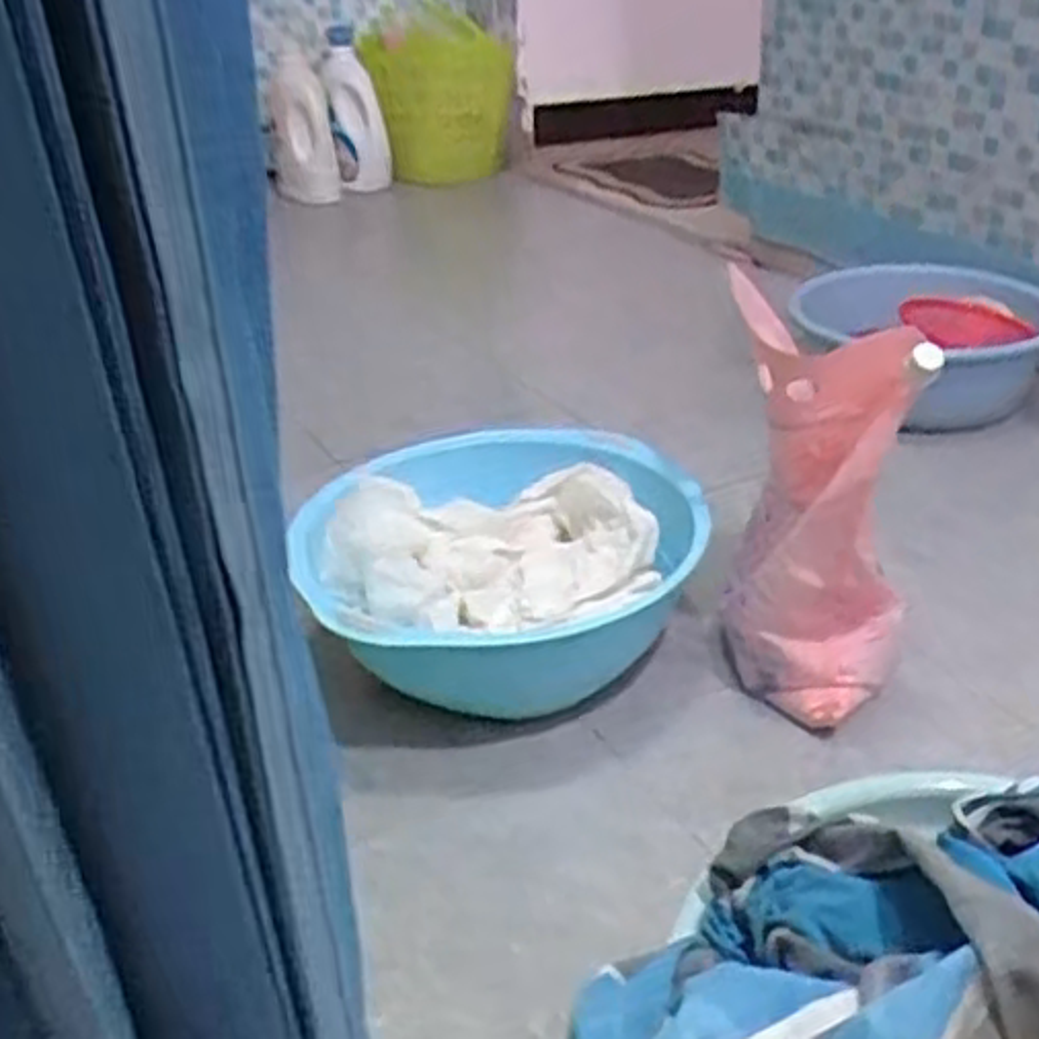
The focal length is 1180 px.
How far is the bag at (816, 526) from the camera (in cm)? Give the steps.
Edge pixels: (732, 265), (831, 730)
Physical size ~ 38.3 cm
Size in the image = sqrt((831 - 732)**2 + (730 - 265)**2) = 475 px
Distance = focal length * physical size / size in the image = 1180 * 38.3 / 475 = 95.1 cm
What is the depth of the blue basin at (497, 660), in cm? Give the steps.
Edge pixels: (287, 546), (708, 546)
Physical size ~ 36.1 cm
Size in the image = 708 - 287 = 421 px
Distance = focal length * physical size / size in the image = 1180 * 36.1 / 421 = 101.2 cm
